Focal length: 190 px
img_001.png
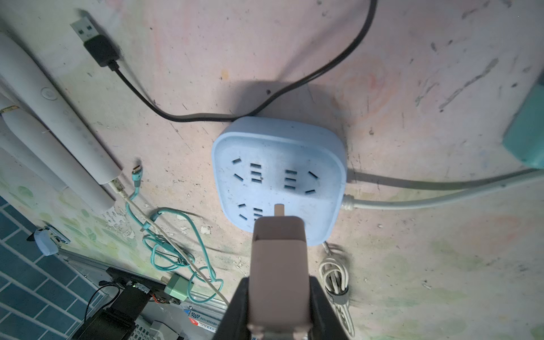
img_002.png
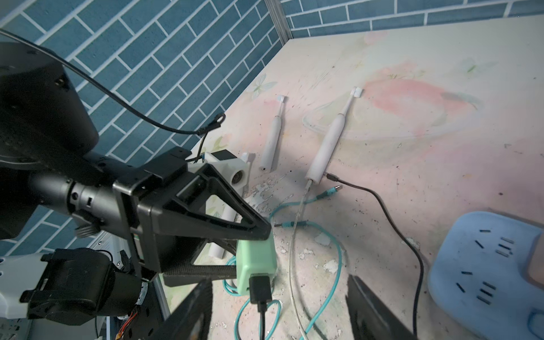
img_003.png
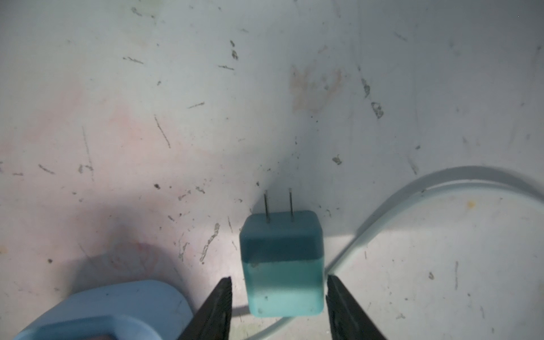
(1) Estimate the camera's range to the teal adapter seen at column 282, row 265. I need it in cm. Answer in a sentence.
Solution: The distance from the camera to the teal adapter seen at column 282, row 265 comes out to 9.4 centimetres.
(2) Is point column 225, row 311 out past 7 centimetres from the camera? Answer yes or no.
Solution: yes
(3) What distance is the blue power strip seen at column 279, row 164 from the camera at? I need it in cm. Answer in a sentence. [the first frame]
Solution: The z-distance from the camera to the blue power strip seen at column 279, row 164 is 12.6 centimetres.
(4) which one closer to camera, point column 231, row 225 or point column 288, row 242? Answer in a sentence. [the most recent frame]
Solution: Of point column 231, row 225 and point column 288, row 242, the one in front from the camera's view is point column 288, row 242.
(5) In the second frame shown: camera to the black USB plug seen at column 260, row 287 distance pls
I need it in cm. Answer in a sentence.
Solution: By my estimate, the black USB plug seen at column 260, row 287 is 13.6 centimetres from the camera.
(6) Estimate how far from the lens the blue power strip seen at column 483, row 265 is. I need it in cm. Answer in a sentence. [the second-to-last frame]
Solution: The blue power strip seen at column 483, row 265 sits 17.1 centimetres from the camera.
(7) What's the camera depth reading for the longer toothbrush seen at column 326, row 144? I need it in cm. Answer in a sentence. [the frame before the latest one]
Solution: The distance between the lens and the longer toothbrush seen at column 326, row 144 is 33.0 centimetres.
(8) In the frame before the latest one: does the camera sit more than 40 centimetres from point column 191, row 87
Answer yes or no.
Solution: yes
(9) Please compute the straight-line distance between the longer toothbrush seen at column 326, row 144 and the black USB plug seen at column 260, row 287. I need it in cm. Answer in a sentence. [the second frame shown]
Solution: The real-world distance between the longer toothbrush seen at column 326, row 144 and the black USB plug seen at column 260, row 287 is approximately 25.1 centimetres.
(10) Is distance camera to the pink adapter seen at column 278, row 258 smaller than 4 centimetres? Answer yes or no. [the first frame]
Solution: no
